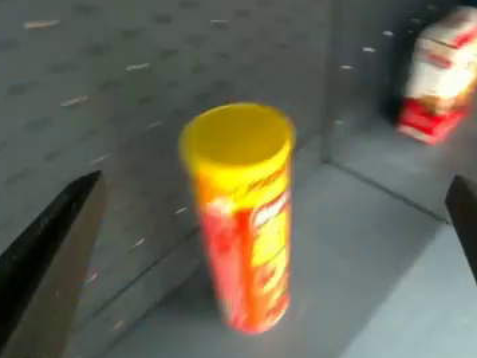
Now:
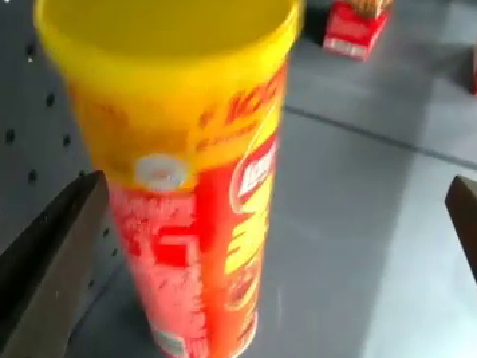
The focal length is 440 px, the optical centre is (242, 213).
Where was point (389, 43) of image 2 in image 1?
[458, 133]
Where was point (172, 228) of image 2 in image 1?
[224, 237]
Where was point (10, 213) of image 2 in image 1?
[157, 216]
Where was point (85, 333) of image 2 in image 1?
[182, 294]
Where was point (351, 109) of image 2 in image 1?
[403, 183]
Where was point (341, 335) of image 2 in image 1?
[336, 335]
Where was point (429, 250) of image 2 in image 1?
[424, 296]
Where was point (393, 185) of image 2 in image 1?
[414, 246]
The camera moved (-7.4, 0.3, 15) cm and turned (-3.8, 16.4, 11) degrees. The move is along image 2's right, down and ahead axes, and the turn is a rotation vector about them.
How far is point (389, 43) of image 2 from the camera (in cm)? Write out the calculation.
Same point in image 1: (458, 133)
Lens distortion: small
With the camera's turn undone = (458, 133) rotated by (3.8, -16.4, -11) degrees = (300, 85)
Parallax in x = 300 - 389 = -89 px
Pixels from centre = 300 - 242 = 58 px
Depth = (focal length × move right - pixels from centre × move ahead) / parallax = (440 × (-7.4) - 58 × 15) / (-89) = (-3256 - 870) / (-89) = -4126 / (-89) = 46.4 cm
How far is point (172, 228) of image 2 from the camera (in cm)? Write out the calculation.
Same point in image 1: (224, 237)
Lens distortion: small
With the camera's turn undone = (224, 237) rotated by (3.8, -16.4, -11) degrees = (96, 224)
Parallax in x = 96 - 172 = -76 px
Pixels from centre = 96 - 242 = -146 px
Depth = (focal length × move right - pixels from centre × move ahead) / parallax = (440 × (-7.4) - (-146) × 15) / (-76) = (-3256 - (-2190)) / (-76) = -1066 / (-76) = 14.0 cm
